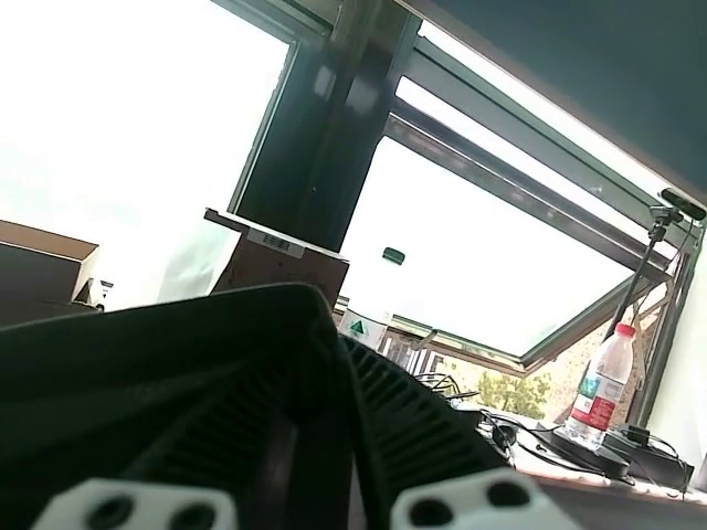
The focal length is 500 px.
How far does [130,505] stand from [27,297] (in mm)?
545

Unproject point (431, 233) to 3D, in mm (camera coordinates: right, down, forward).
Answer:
(165, -48, 988)

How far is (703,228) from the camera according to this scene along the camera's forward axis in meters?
1.086

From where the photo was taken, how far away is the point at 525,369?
1201 mm

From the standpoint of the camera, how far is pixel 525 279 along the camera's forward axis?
111.8 cm

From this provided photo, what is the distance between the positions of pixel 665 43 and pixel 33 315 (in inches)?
33.07

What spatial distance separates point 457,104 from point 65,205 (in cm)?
64.7

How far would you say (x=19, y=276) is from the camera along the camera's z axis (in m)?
0.522

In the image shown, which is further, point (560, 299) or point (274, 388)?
point (560, 299)

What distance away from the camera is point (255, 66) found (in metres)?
0.774

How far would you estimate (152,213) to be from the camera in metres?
0.771

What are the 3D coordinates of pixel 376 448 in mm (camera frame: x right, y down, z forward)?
(5, 34, 90)

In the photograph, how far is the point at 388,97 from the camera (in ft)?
2.706

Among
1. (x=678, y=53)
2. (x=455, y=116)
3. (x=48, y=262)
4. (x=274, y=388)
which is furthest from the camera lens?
(x=455, y=116)

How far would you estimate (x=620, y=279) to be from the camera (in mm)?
1199

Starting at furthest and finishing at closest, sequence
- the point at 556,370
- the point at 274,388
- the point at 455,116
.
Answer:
the point at 556,370 > the point at 455,116 > the point at 274,388

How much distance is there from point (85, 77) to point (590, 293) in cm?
110.6

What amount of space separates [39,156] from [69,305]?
0.291 meters

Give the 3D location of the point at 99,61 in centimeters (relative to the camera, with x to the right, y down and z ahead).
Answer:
(-34.8, -27.6, 70.7)

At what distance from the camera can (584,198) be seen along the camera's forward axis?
103.2 cm

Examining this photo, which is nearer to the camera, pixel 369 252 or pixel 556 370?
pixel 369 252

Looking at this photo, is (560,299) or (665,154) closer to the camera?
(665,154)

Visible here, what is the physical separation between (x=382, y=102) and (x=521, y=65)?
0.815 ft
